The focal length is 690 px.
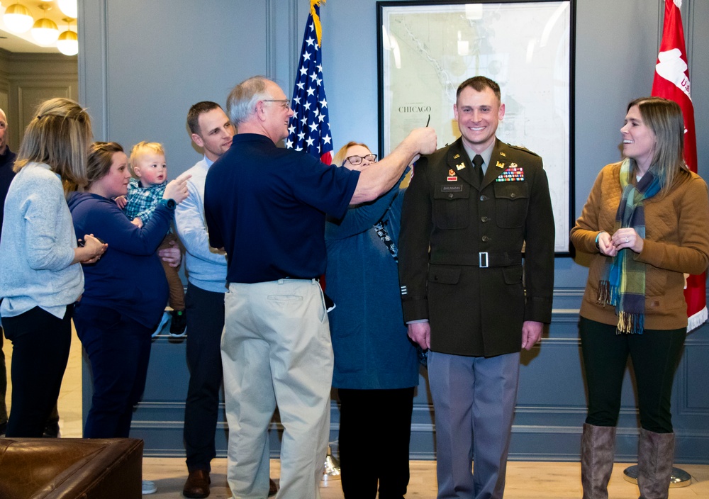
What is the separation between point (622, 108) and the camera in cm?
361

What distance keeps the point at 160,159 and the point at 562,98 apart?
2.06m

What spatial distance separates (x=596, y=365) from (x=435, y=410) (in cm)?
72

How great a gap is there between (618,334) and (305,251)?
4.37ft

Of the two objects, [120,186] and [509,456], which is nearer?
[120,186]

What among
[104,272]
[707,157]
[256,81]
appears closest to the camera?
[256,81]

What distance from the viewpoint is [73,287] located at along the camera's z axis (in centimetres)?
271

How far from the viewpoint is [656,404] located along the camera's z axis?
9.09 ft

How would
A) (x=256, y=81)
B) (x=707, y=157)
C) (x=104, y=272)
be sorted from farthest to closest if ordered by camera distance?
(x=707, y=157) → (x=104, y=272) → (x=256, y=81)

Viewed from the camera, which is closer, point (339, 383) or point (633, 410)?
point (339, 383)

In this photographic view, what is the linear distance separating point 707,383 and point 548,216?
175cm

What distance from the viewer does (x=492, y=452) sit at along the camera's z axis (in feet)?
8.30

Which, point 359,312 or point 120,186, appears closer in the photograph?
point 359,312

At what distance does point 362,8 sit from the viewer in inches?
144

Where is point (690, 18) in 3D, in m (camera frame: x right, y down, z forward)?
(1.72, -1.18, 3.55)

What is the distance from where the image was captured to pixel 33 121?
2.69 m

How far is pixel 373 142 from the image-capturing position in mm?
3705

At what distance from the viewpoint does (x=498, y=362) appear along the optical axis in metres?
2.53

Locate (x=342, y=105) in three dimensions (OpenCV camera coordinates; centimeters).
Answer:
(-7, -77, 372)

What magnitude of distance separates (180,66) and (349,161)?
1.50 metres

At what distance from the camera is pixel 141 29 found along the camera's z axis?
376 centimetres

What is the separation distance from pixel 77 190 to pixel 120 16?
1239 millimetres

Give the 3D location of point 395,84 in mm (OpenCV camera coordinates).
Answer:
(219, -871, 3664)
